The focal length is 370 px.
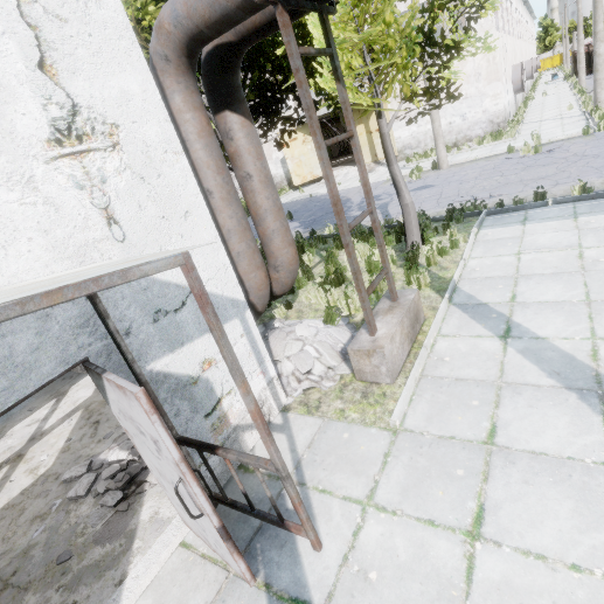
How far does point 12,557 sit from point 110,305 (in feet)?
11.6

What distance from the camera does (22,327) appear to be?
9.88 ft

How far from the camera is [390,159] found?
28.9 feet

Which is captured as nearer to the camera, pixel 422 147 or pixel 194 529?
pixel 194 529

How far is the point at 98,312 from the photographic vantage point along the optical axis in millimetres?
3379

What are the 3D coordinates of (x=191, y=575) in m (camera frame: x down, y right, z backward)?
(2.66, -1.08, -3.78)

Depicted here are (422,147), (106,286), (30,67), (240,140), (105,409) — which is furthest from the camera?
(422,147)

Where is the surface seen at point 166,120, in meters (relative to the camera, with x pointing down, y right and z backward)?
(-2.01, -1.50, -4.10)

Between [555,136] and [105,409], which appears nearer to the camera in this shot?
[105,409]

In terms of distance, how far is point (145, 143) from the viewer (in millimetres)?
3888

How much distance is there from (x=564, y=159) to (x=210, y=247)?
13.8 metres

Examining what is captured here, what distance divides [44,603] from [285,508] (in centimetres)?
254

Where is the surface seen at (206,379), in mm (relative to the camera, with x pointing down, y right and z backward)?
(900, -1127, -4475)

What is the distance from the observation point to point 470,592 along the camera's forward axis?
115 inches

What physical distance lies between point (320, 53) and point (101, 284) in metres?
4.04

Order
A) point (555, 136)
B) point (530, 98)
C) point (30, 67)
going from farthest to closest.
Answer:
point (530, 98) → point (555, 136) → point (30, 67)

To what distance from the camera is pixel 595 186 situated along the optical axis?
9499 mm

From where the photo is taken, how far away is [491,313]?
19.7ft

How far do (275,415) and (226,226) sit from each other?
112 inches

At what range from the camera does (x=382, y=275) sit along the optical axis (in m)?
5.71

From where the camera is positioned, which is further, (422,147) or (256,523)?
(422,147)

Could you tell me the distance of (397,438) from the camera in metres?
4.41

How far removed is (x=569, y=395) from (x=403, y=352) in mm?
2076
